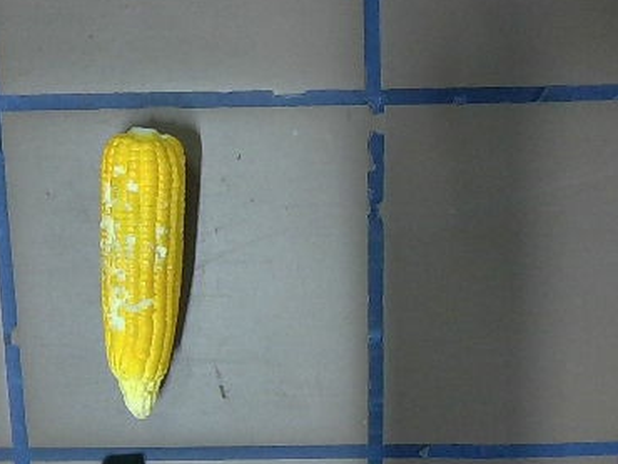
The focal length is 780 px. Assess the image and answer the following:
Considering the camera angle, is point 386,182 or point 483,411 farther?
point 483,411

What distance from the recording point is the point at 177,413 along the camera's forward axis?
1.722 feet

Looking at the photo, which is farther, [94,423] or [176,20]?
[94,423]

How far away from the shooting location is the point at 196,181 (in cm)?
48.5

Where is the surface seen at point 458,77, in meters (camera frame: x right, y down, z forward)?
(0.090, -0.093, 0.463)

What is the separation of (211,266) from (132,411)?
0.335 ft

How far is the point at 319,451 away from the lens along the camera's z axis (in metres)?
0.527

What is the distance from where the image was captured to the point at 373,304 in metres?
0.502

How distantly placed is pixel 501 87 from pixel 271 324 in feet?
0.680

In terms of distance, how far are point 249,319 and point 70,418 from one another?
138mm

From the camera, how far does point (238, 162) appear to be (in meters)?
0.481

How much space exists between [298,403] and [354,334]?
0.060 m

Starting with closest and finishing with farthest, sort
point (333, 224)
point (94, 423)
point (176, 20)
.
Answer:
point (176, 20) < point (333, 224) < point (94, 423)

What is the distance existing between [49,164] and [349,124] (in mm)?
187

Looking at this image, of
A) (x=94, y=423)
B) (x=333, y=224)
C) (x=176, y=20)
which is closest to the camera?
(x=176, y=20)

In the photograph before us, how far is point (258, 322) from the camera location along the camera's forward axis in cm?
50.8

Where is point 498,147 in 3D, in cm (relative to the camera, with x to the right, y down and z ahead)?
(11.6, -5.2, 47.4)

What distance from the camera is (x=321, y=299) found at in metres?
0.502

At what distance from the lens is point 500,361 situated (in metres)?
0.510

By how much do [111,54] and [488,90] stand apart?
0.228m

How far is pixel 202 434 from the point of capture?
528mm

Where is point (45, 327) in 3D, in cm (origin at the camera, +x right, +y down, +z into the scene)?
(-17.0, 6.2, 51.2)
